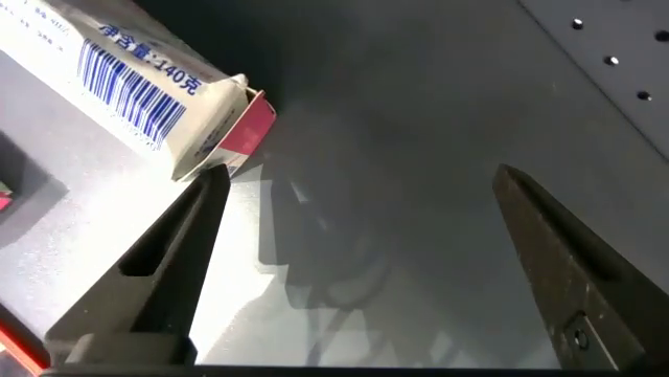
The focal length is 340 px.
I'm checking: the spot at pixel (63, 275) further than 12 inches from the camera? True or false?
False.
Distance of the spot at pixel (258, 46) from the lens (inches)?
Roughly 6.7 inches.
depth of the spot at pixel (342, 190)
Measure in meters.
Roughly 0.177 meters.
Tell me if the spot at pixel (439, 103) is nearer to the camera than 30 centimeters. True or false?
True.
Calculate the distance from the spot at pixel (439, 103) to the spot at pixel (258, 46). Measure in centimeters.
Roughly 9.6 centimeters.
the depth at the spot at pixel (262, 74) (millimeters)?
Roughly 170 millimeters.
